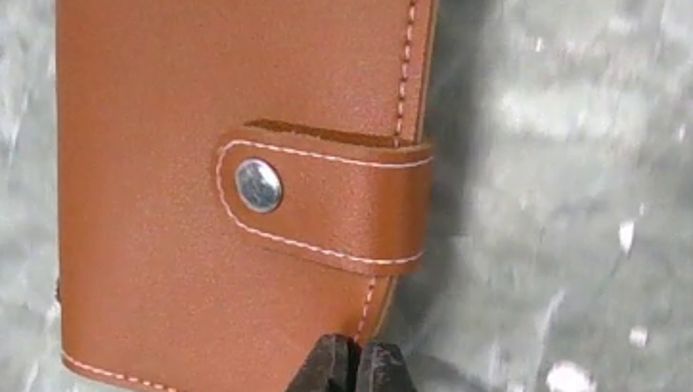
Query: Please tell me the depth of the point at column 326, row 146 as seen from the camera. Use cm. Number only.
Result: 13.9
Query: So how far away from us is the point at column 653, row 255 in this picture, in cm? Number only.
Result: 13.6
Query: Depth estimate for the point at column 523, row 117, please. Use cm. Number only.
Result: 14.3
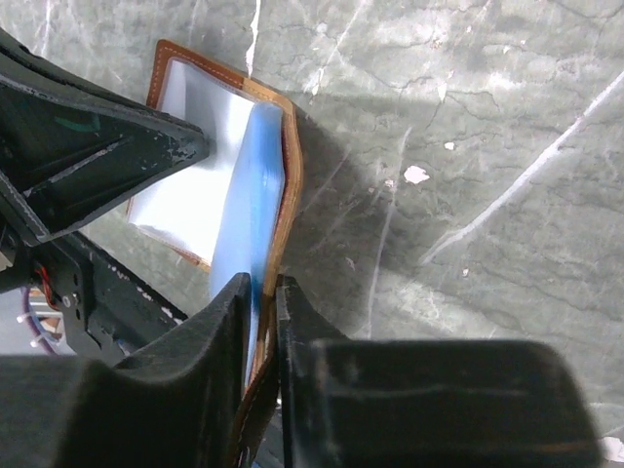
Query: Please tell me the depth of the point at column 265, row 276 as seen from the camera. Use cm. Number only.
Result: 13.4
Query: So how far away from us is the point at column 185, row 313 in this picture, in cm? Number only.
Result: 26.2
Query: Depth estimate for the point at column 500, row 247, please. Use cm. Number only.
Result: 14.2
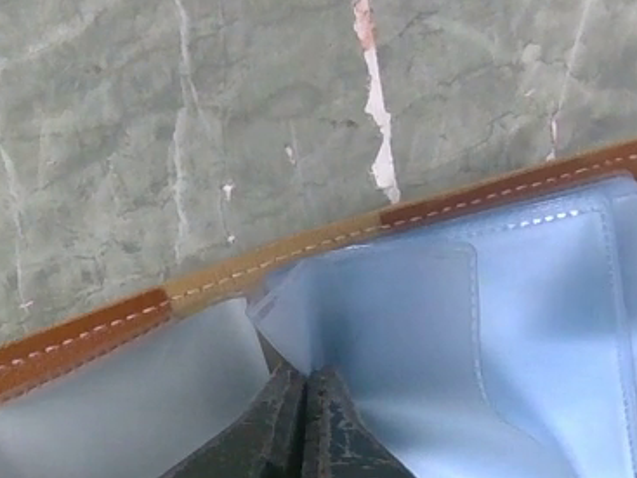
Query: Please tell me the depth of the point at column 365, row 112 as seen from the camera. Use cm. Number only.
Result: 14.5
Query: So how far away from us is the point at column 466, row 291 in this picture, in cm? Number only.
Result: 15.0
Query: Depth estimate for the point at column 195, row 364, please. Use cm. Number only.
Result: 14.3
